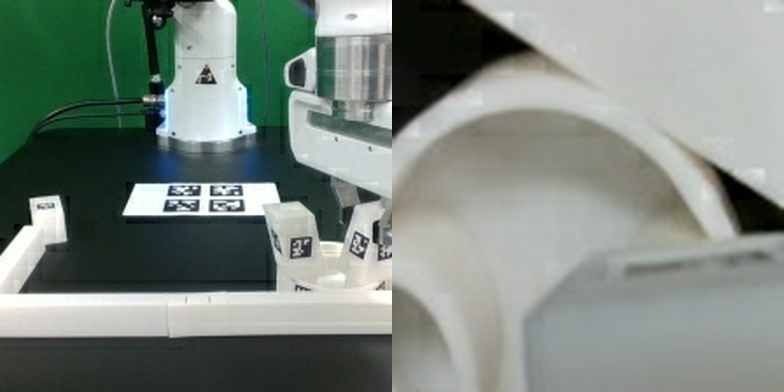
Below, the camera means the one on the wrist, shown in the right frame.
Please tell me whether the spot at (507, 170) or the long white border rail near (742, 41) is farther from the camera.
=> the spot at (507, 170)
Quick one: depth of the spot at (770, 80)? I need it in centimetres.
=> ~11.1 cm
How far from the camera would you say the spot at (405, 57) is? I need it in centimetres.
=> ~14.6 cm
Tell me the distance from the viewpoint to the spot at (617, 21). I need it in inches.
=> ~4.4 in
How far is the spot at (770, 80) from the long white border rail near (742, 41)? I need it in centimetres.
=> ~0.7 cm
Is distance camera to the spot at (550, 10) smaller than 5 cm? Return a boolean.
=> false
